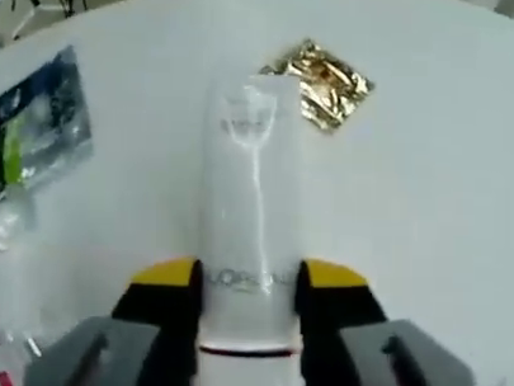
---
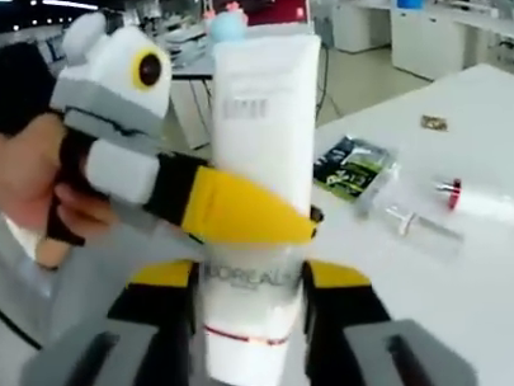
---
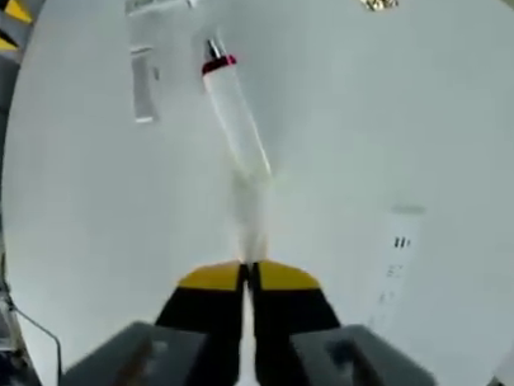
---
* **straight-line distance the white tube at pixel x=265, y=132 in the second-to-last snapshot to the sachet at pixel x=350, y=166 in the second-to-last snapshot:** 370mm
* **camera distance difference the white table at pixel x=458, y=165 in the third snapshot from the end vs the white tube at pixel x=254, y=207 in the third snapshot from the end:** 33mm
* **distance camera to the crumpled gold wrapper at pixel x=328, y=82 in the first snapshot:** 167mm
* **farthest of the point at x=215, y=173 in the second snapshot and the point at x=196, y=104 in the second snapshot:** the point at x=196, y=104 in the second snapshot
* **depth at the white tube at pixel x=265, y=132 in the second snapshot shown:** 99mm
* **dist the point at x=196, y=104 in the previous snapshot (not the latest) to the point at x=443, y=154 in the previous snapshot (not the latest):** 1697mm
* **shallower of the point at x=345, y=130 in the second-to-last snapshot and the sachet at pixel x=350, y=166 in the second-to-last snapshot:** the sachet at pixel x=350, y=166 in the second-to-last snapshot
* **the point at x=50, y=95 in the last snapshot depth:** 268mm
